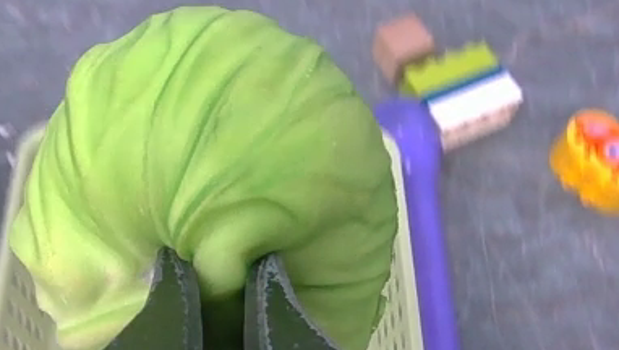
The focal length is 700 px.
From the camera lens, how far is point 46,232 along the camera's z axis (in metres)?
0.150

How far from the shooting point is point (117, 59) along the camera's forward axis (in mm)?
146

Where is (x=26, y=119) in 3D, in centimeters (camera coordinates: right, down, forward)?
(-19.8, -3.9, 47.4)

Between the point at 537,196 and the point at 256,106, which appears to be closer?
the point at 256,106

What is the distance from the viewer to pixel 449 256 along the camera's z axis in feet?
1.486

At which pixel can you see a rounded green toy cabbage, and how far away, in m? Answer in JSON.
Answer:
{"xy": [217, 133], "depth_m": 0.133}

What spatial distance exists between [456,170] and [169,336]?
1.344ft

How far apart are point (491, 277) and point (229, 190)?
1.144 feet

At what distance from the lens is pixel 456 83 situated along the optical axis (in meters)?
0.480

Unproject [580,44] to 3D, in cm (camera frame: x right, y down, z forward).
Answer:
(20.2, -9.8, 54.9)

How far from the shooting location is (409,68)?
50.0 cm

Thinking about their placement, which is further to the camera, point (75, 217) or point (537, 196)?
point (537, 196)

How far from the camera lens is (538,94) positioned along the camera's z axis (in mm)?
523

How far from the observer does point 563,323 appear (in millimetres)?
439

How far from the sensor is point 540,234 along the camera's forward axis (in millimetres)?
467

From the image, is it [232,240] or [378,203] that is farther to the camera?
[378,203]

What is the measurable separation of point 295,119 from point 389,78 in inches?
15.14

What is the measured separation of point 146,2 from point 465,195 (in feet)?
0.912
